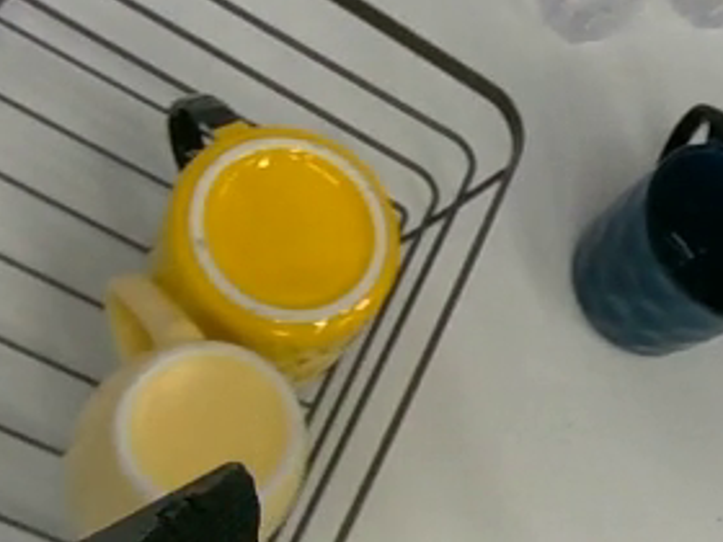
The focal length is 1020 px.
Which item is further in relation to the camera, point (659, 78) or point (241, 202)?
point (659, 78)

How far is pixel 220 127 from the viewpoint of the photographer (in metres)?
0.400

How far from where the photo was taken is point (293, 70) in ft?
1.703

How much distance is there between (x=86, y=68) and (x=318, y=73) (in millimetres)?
106

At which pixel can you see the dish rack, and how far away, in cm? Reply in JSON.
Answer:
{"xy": [29, 68], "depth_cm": 48.3}

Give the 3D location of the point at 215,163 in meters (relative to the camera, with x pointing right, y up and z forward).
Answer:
(-0.049, 0.037, 0.373)

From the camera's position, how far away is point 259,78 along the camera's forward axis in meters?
0.511

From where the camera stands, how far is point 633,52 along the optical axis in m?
0.585

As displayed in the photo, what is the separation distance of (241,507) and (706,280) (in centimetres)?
42.8

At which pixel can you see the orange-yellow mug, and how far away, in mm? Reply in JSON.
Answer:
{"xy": [280, 236], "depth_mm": 372}

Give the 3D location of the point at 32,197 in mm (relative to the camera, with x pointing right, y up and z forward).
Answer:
(-136, 30, 463)

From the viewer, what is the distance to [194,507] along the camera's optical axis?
130mm

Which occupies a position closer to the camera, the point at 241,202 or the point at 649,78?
the point at 241,202

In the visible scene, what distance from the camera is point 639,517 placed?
1.602 feet

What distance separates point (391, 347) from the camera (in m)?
0.482

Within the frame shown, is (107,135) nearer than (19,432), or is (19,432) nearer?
(19,432)

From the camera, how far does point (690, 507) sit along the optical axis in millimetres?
498

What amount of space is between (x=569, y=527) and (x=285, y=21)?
28.6 cm

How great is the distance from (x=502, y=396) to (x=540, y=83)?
18.0cm
